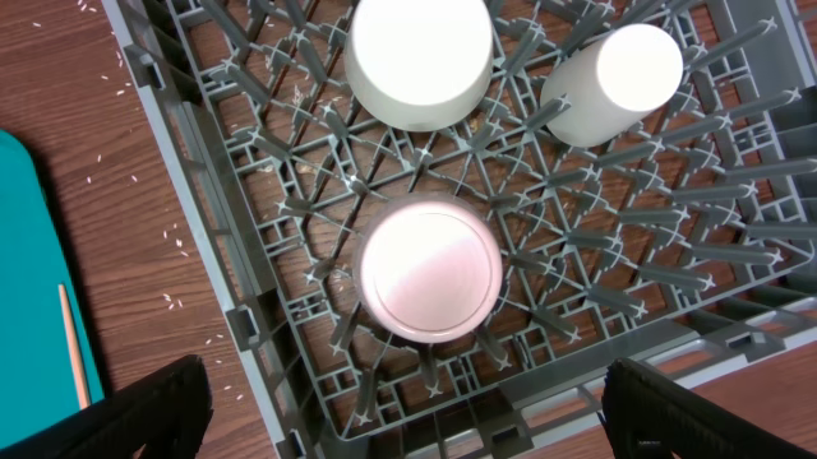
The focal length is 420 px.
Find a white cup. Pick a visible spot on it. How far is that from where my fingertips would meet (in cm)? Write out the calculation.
Where the fingertips would meet: pixel (404, 379), depth: about 9.5 cm
White cup: pixel (613, 77), depth: about 26.1 cm
Forward = object depth - fingertip depth = 26.1 - 9.5 = 16.6 cm
Right of the fingertips: about 13.2 cm
Down from the fingertips: about -13.0 cm
Total distance = sqrt(forward^2 + right^2 + down^2) = sqrt(16.6^2 + 13.2^2 + (-13.0)^2) = 24.9 cm
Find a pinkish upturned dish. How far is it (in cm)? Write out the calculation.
Position in the image: (432, 270)
Opposite edges: (418, 196), (436, 343)
Apparent size = sqrt((436 - 418)^2 + (343 - 196)^2) = 148 px
Physical size: about 10.2 cm
Depth = focal length * physical size / apparent size = 420 * 10.2 / 148 = 28.9 cm
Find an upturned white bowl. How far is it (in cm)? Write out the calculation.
Position in the image: (421, 58)
Opposite edges: (345, 66), (490, 66)
Apparent size = 490 - 345 = 145 px
Physical size: about 10.3 cm
Depth = focal length * physical size / apparent size = 420 * 10.3 / 145 = 29.8 cm
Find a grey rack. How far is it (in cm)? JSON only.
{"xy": [255, 318], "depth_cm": 30.2}
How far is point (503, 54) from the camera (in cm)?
35.7
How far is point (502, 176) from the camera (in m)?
0.372
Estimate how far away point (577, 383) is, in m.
0.326
